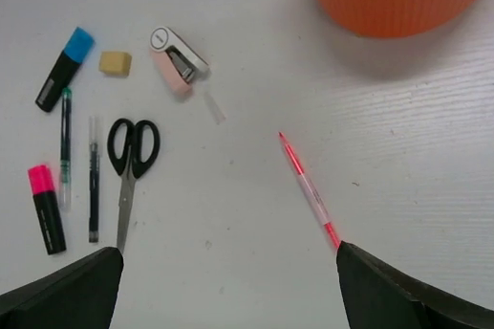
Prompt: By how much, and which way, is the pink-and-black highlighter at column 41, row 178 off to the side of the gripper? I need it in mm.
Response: Best guess: 228 mm left.

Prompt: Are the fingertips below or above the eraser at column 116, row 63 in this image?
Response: In the image, the fingertips are below the eraser at column 116, row 63.

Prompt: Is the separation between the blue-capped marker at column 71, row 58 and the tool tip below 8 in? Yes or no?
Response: no

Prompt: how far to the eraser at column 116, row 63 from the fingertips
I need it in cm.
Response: I'd put it at 33.6 cm.

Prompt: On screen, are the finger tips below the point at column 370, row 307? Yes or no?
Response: No.

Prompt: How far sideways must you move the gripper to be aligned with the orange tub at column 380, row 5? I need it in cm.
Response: Something like 9.7 cm right.

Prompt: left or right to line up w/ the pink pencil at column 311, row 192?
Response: Should be right.

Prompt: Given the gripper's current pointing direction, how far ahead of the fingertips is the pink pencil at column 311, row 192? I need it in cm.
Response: That'd be 14.3 cm.

